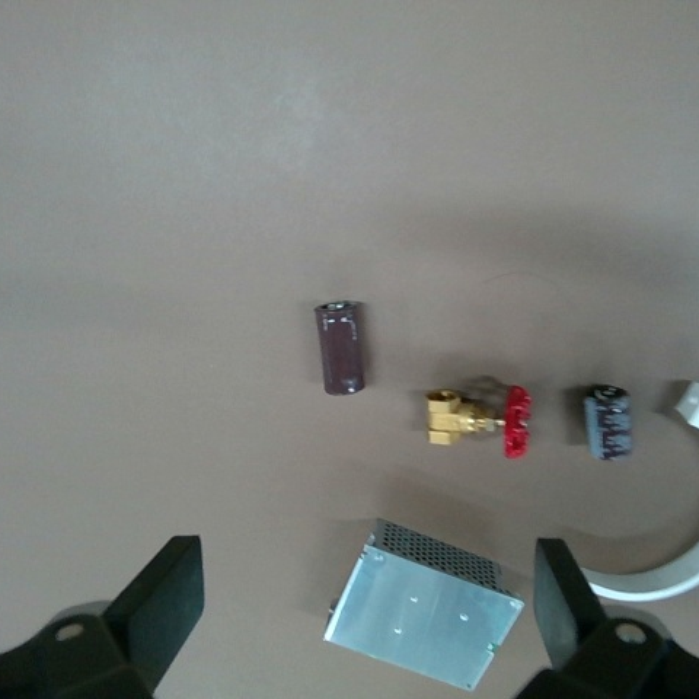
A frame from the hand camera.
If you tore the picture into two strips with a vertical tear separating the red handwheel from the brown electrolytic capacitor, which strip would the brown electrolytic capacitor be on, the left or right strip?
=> left
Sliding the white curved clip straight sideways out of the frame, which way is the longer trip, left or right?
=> left
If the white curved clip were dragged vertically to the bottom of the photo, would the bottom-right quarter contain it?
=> yes
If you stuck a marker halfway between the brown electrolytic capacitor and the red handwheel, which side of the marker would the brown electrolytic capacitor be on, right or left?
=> left
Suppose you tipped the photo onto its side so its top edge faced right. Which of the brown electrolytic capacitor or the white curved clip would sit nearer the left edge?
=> the white curved clip
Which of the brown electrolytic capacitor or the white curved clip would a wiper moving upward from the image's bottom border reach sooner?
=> the white curved clip
